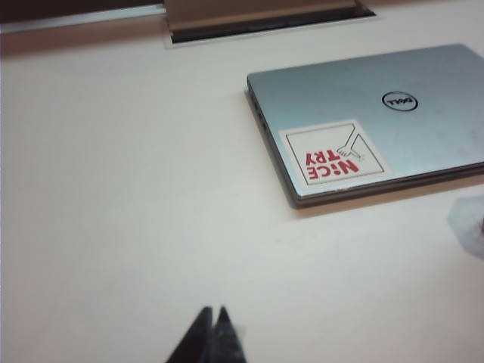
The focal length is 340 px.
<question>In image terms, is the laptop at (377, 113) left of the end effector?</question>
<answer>no</answer>
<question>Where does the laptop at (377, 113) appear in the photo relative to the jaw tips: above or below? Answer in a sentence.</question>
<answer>In the photo, the laptop at (377, 113) is above the jaw tips.</answer>
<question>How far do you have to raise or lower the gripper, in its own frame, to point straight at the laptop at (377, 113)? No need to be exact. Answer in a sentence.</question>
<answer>The up/down move of the end effector in its own frame that lines it up with the laptop at (377, 113) is 4 centimetres down.</answer>
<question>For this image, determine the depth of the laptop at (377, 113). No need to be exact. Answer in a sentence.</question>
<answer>From the viewpoint of this photo, the laptop at (377, 113) is 39 centimetres away.</answer>
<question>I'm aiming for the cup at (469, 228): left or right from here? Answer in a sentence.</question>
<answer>Relative to my fingers, the cup at (469, 228) is on my right.</answer>
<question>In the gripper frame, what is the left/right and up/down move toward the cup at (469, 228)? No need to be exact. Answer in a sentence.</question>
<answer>The in-plane displacement from the gripper axis to the cup at (469, 228) amounts to 20 centimetres right and 10 centimetres down.</answer>
